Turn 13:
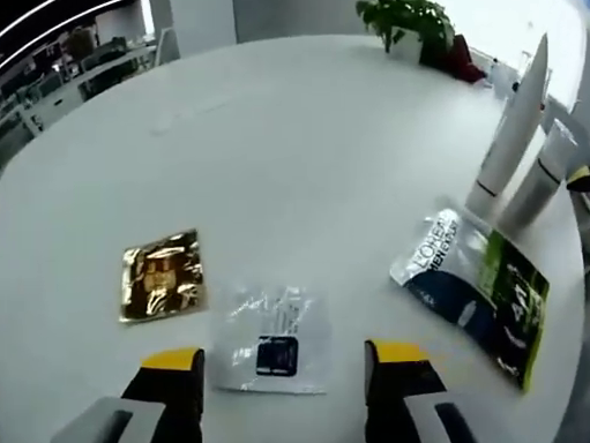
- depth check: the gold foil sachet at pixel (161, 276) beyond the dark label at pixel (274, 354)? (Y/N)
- Y
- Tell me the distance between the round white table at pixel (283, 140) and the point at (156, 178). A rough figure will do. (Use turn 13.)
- Just about 14 cm.
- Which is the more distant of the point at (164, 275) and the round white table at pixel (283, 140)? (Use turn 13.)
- That's the round white table at pixel (283, 140).
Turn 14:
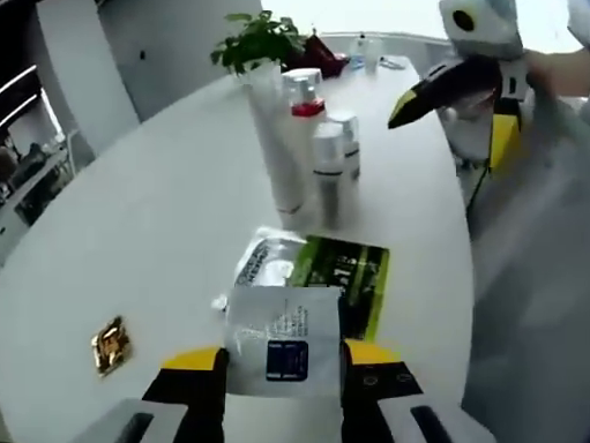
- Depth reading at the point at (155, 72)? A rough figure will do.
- 230 cm, roughly.
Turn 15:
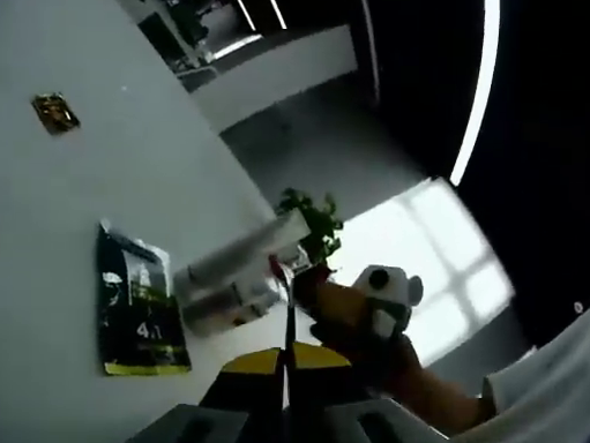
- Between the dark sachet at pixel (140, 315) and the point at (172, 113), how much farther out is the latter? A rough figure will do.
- By about 40 cm.
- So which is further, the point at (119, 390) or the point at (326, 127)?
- the point at (326, 127)
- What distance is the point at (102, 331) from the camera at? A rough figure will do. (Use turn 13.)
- The camera is 12 cm from the point at (102, 331).
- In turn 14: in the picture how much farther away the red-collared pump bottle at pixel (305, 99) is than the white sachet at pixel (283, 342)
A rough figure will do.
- Something like 13 cm.
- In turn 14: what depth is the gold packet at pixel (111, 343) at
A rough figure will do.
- Approximately 21 cm.
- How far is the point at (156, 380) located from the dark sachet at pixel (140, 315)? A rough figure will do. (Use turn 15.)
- About 7 cm, straight-line.
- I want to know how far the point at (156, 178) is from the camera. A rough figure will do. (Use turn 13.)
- Looks like 22 cm.
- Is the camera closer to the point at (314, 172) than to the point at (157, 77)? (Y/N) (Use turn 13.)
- Y
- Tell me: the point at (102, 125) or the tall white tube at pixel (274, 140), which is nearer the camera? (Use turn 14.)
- It's the tall white tube at pixel (274, 140).
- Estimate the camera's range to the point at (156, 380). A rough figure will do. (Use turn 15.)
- Estimated at 17 cm.
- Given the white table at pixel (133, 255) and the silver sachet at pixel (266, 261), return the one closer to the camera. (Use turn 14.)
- The nearer one is the silver sachet.
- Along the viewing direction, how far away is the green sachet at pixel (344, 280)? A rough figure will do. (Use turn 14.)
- Roughly 23 cm.
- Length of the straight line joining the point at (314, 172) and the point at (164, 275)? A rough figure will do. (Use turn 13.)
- About 15 cm apart.
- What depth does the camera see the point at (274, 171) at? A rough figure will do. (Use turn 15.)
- That's 313 cm.
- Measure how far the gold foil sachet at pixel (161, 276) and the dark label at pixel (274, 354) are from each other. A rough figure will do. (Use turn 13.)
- Just about 9 cm.
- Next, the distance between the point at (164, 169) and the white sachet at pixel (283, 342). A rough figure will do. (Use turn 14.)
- Somewhere around 51 cm.
